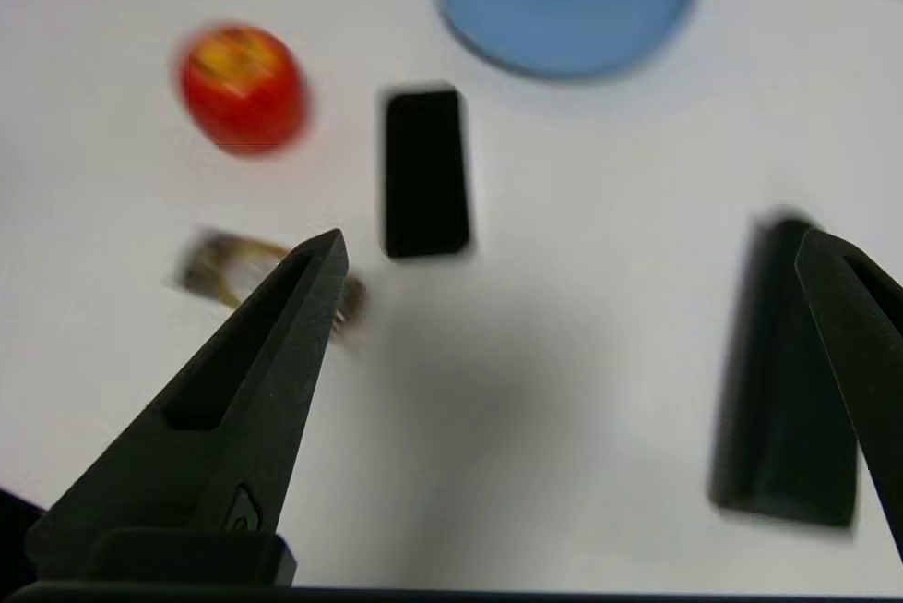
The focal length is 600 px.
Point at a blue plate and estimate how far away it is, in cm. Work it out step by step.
Position in the image: (561, 33)
Edges: (441, 8), (688, 8)
Size in the image = 688 − 441 = 247 px
True size ≈ 18.4 cm
Distance from the camera = focal length × true size ÷ size in the image = 600 × 18.4 ÷ 247 = 44.7 cm
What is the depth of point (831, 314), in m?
0.104
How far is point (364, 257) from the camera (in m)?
0.374
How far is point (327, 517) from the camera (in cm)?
31.1
